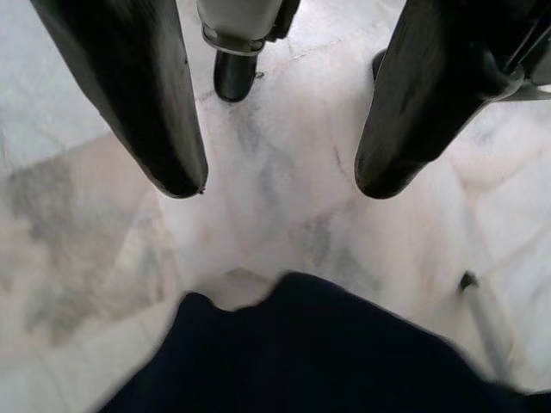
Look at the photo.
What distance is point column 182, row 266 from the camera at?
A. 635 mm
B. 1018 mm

A.

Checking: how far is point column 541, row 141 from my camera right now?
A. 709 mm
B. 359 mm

A.

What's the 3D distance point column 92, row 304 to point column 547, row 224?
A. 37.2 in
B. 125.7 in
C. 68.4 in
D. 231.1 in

A.

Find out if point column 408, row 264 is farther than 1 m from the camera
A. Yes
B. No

B.

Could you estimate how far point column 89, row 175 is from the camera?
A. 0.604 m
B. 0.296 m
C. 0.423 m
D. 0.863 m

A.

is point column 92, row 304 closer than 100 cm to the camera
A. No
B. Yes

B.

